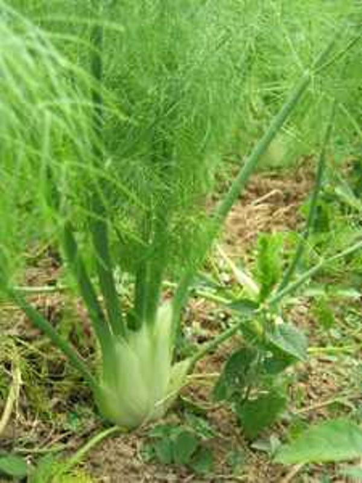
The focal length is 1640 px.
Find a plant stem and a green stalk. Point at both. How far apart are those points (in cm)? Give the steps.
Plant stem: pixel (257, 156), depth ≈ 147.0 cm
Green stalk: pixel (312, 206), depth ≈ 153.4 cm
Offset in the image plane ≈ 7.0 cm
Depth offset = 153.4 - 147.0 = 6.4 cm
Total distance = sqrt(offset in the image plane^2 + depth offset^2) = sqrt(7.0^2 + 6.4^2) = 9.5 cm
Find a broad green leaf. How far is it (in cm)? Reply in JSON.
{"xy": [234, 374], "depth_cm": 151.4}
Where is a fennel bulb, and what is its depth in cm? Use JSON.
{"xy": [142, 375], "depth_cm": 151.8}
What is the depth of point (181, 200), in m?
1.44
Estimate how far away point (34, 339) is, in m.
1.63
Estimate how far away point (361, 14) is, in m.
1.47
